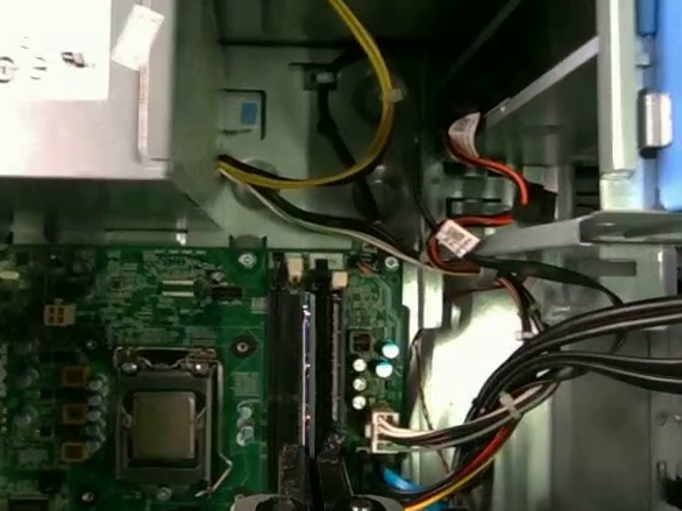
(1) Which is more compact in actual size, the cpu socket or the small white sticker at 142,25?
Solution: the small white sticker
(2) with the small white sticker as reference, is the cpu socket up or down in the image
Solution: down
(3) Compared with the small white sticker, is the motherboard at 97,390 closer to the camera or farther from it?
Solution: farther
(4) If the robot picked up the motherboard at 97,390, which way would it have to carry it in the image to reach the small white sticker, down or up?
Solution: up
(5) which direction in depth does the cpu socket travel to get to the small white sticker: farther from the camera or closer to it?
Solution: closer
